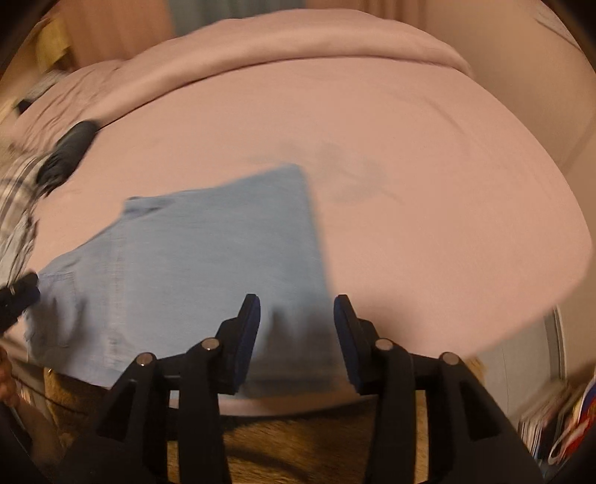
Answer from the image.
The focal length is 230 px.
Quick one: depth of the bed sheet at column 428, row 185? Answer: about 0.215 meters
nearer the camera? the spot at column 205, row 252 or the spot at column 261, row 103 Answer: the spot at column 205, row 252
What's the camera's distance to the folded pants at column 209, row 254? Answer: about 0.196 meters
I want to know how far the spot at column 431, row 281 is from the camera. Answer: about 0.169 meters
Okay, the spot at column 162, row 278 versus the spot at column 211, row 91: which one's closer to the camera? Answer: the spot at column 162, row 278
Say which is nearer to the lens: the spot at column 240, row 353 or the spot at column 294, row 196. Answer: the spot at column 240, row 353
